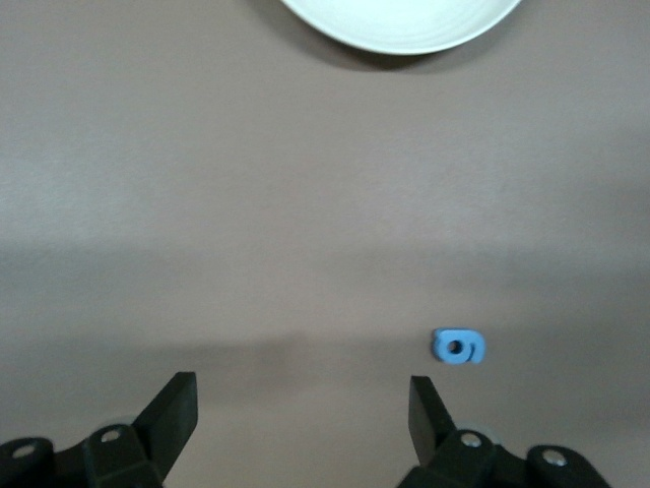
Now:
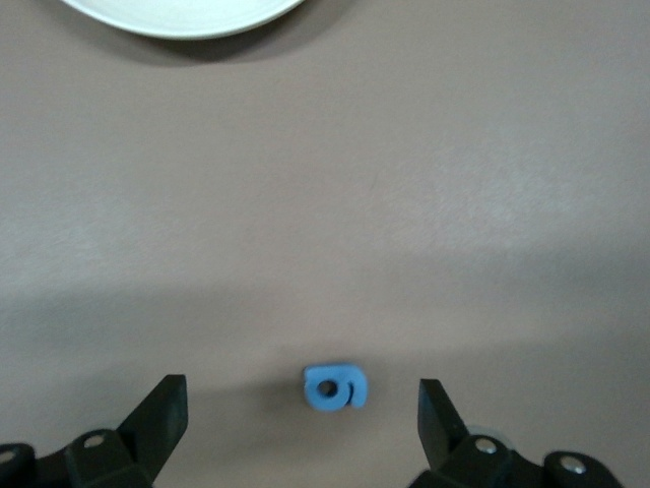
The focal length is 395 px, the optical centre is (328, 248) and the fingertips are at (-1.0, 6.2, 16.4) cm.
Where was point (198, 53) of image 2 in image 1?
[373, 60]
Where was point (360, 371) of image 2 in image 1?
[478, 336]
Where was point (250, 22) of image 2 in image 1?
[436, 48]
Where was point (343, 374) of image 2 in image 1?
[468, 337]
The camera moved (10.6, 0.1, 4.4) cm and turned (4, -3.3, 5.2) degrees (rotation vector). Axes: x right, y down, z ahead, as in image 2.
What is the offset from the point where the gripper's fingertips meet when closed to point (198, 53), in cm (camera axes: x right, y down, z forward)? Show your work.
Match in image 1: (373, 60)
Lens distortion: small
With the camera's turn undone = (373, 60) rotated by (-4, 3.3, -5.2) degrees = (379, 87)
Disparity in x = 379 − 198 = 181 px
Pixels from centre = 379 − 328 = 51 px
Depth = (focal length × move right − pixels from centre × move ahead) / disparity = (395 × 10.6 − 51 × 4.4) / 181 = (4187 − 224.4) / 181 = 3962.6 / 181 = 21.9 cm
Right of the camera = (x − centre x) × depth / focal length = (198 − 328) × 21.9 / 395 = -7.2 cm
Down from the camera = (y − centre y) × depth / focal length = (53 − 248) × 21.9 / 395 = -10.8 cm
Offset = (right, down, depth) − fingertips = (-7.2, -10.8, 21.9) − (-1.0, 6.2, 16.4) = (-6.2, -17.0, 5.5) cm
Between the fingers? no
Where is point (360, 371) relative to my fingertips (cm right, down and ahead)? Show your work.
Match in image 1: (478, 336)
Lens distortion: small
With the camera's turn undone = (478, 336) rotated by (-4, 3.3, -5.2) degrees = (517, 352)
Disparity in x = 517 − 360 = 157 px
Pixels from centre = 517 − 328 = 189 px
Depth = (focal length × move right − pixels from centre × move ahead) / disparity = (395 × 10.6 − 189 × 4.4) / 157 = (4187 − 831.6) / 157 = 3355.4 / 157 = 21.4 cm
Right of the camera = (x − centre x) × depth / focal length = (360 − 328) × 21.4 / 395 = 1.7 cm
Down from the camera = (y − centre y) × depth / focal length = (371 − 248) × 21.4 / 395 = 6.7 cm
Offset = (right, down, depth) − fingertips = (1.7, 6.7, 21.4) − (-1.0, 6.2, 16.4) = (2.7, 0.5, 5.0) cm
Between the fingers? no
